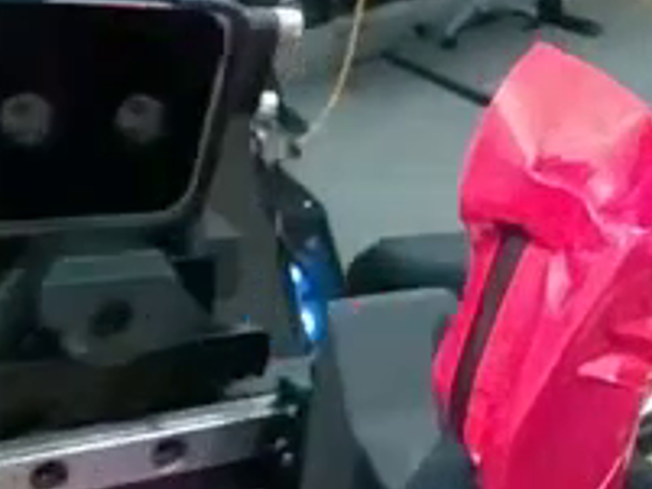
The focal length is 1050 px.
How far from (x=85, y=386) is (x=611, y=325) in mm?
111

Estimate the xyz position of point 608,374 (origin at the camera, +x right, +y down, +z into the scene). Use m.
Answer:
(0.024, 0.011, 0.087)

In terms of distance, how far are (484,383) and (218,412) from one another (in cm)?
9.4

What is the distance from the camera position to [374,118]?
4116 millimetres

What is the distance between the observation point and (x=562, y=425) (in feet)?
0.288

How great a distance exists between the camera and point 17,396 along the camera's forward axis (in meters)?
0.172

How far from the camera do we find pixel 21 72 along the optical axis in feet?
0.538

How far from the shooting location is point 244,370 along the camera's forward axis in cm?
18.9

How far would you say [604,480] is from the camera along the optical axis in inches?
3.40

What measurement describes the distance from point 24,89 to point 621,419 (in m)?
0.111

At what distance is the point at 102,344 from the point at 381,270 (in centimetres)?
5.4

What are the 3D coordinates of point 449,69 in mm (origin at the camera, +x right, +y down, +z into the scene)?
(524, -724, 4435)

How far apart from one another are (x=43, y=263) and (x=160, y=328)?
0.85 inches

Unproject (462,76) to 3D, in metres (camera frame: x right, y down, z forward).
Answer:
(0.562, -0.678, 4.304)

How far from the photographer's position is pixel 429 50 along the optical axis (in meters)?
4.706

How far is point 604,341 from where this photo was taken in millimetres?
87

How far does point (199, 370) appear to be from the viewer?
18.5 cm

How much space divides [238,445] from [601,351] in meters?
0.109
